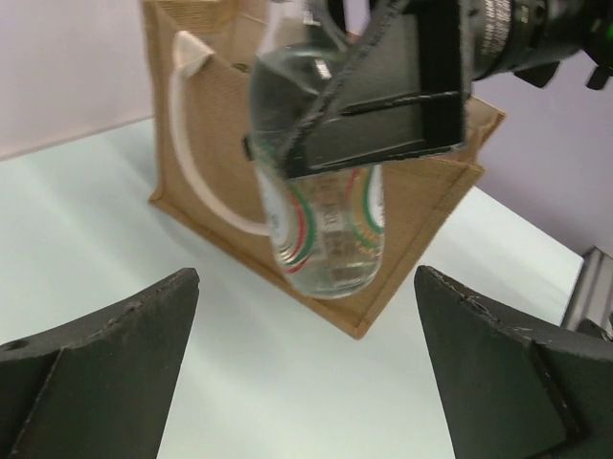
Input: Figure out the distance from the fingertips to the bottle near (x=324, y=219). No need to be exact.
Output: 43 mm
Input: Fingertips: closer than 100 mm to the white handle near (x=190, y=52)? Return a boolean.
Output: false
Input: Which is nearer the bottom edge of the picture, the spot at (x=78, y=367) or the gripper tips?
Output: the spot at (x=78, y=367)
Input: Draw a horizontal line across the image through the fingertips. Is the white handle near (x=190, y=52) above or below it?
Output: above
